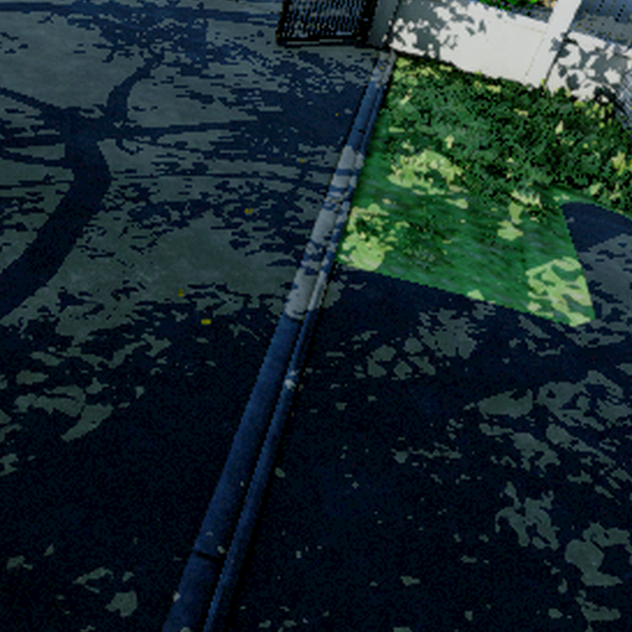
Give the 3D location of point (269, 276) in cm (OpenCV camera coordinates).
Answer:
(-48, -35, 720)

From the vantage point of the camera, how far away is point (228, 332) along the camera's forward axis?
6.24m

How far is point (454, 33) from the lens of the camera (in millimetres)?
15846

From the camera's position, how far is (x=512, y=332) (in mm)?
7364

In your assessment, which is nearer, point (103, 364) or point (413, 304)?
point (103, 364)

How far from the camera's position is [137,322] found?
19.6ft

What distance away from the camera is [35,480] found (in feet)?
14.3

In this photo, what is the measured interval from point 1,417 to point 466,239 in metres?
5.91

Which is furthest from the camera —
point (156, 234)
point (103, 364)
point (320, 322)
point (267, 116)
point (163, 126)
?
point (267, 116)

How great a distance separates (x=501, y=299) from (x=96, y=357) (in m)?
4.32

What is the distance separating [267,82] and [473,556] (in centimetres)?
920

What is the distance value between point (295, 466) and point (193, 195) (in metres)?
4.02

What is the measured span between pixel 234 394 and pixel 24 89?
19.4 ft

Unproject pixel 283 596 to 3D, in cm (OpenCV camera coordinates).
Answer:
(-20, 164, 419)

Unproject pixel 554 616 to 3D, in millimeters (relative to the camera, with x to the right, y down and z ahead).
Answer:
(1441, 1857, 4542)

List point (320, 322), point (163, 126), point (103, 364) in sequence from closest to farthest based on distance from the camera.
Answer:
point (103, 364) < point (320, 322) < point (163, 126)

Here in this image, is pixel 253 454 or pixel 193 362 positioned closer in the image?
pixel 253 454

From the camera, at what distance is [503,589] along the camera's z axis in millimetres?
4621

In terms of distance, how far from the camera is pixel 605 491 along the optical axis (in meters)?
5.68

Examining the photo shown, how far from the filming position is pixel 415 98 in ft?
44.1

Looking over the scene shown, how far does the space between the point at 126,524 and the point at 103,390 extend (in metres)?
1.22

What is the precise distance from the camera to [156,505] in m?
4.49

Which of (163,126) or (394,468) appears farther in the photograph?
(163,126)
